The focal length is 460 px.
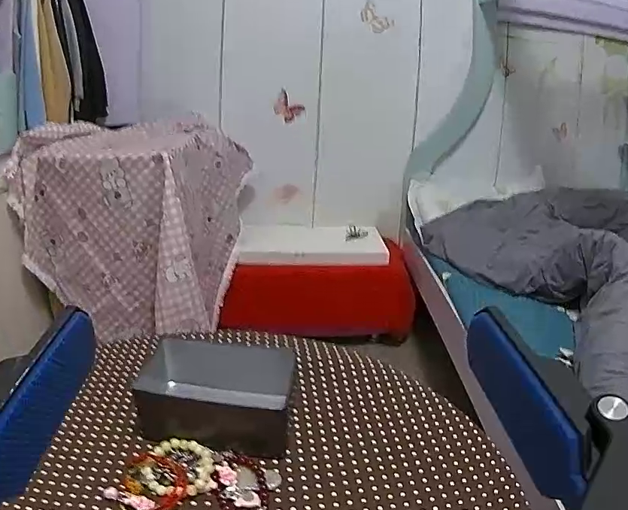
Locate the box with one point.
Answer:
[216, 397]

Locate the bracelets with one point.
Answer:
(192, 476)

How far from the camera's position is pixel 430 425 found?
0.456 meters

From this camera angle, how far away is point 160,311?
1148mm

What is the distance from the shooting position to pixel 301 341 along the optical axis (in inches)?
23.46

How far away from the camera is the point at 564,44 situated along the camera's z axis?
5.530 ft

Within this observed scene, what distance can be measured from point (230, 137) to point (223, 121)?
0.230 ft

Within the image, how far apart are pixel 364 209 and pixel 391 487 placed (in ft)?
5.334

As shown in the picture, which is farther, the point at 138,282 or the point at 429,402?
the point at 138,282

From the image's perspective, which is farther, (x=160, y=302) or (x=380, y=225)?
(x=380, y=225)

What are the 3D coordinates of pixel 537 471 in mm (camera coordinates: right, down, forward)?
(45, 45, 79)

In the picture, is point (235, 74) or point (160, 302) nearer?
point (160, 302)

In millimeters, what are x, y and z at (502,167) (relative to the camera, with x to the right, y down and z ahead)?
(827, -356, 1885)

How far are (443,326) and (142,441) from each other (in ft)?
3.693

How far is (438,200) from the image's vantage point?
5.834 ft

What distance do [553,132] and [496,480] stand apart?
1.867 m

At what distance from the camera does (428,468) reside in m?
0.399

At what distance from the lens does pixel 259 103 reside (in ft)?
5.777

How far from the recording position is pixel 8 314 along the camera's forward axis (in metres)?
1.078
